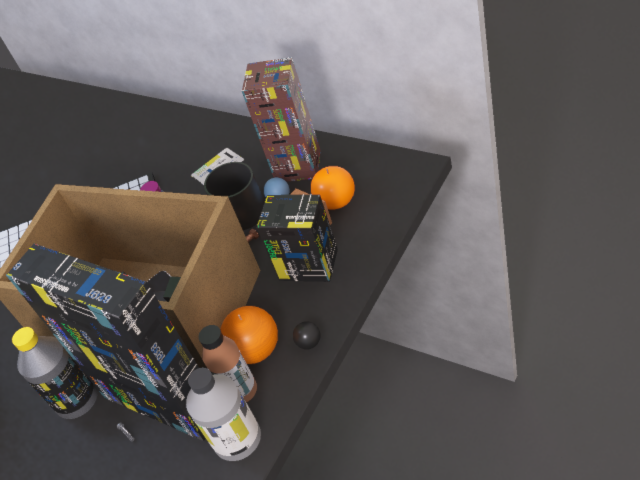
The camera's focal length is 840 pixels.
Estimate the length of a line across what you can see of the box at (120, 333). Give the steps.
Real span ≈ 32.8 cm
Endpoints: (53, 250), (205, 438)
Span in the image = √((205 - 53)² + (438 - 250)²) = 242 px
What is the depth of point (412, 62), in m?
1.472
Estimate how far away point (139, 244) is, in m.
1.344
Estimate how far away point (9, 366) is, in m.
1.306
